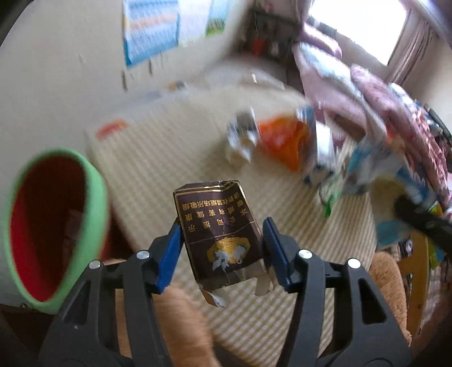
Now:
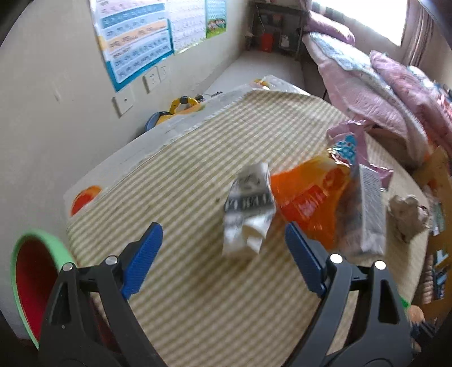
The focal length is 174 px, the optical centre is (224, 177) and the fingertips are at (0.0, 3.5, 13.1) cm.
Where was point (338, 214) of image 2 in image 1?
[301, 151]
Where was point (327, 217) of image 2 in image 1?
[293, 147]
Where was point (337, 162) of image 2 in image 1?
[299, 120]
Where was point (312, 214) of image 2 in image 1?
[283, 143]
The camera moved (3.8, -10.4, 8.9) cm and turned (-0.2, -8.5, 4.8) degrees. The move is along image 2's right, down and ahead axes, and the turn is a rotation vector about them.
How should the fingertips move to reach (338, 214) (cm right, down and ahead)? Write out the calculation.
Match in image 1: (301, 151)
Lens distortion: too large to triangulate
Depth ≈ 17.0 cm
Right of the camera ≈ 13.4 cm
Down from the camera ≈ 4.4 cm
Offset = (right, down, depth) − fingertips = (13.4, 4.4, 17.0) − (0.0, 3.5, 13.1) = (13.4, 0.9, 3.9) cm
Would closing now pinch that exact spot? no
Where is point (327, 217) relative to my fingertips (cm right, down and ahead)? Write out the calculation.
Match in image 1: (293, 147)
Lens distortion: too large to triangulate
Depth ≈ 15.7 cm
Right of the camera ≈ 10.9 cm
Down from the camera ≈ 4.3 cm
Offset = (right, down, depth) − fingertips = (10.9, 4.3, 15.7) − (0.0, 3.5, 13.1) = (10.9, 0.8, 2.6) cm
Would closing now pinch that exact spot? no
